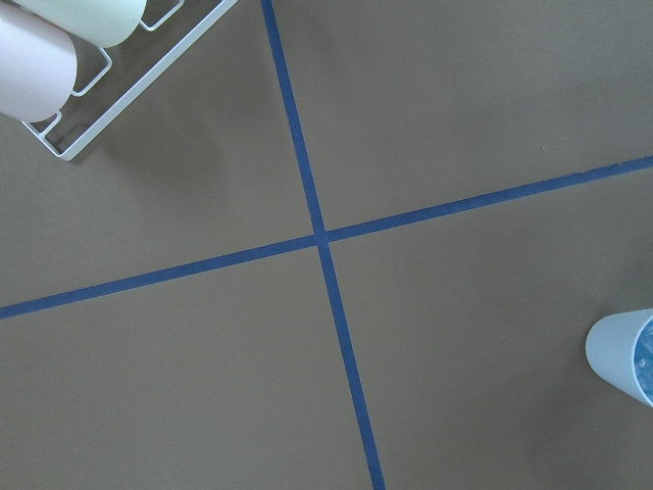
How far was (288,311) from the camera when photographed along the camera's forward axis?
407 millimetres

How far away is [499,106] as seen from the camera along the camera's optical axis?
1.370ft

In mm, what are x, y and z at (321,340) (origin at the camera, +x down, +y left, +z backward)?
(79, 4, -404)

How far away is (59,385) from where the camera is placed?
1.333 feet

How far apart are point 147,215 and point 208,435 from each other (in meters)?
0.196

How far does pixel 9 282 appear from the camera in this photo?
1.361 feet

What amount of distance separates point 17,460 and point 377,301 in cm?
33.5

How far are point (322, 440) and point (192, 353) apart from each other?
0.133m

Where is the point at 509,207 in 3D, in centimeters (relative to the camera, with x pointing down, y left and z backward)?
(-3.5, -15.8, -41.0)

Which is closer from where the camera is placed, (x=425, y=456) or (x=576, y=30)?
(x=425, y=456)

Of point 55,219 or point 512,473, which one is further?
point 55,219

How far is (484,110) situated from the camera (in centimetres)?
41.8

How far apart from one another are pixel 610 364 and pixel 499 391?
0.286ft

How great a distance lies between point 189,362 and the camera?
405 millimetres

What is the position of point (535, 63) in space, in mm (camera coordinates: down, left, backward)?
(-163, -184, -420)

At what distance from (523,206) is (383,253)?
128 millimetres

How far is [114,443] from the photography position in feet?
1.316

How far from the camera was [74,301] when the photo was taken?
412 millimetres

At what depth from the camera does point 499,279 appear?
405 millimetres

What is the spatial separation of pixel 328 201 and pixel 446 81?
150 mm
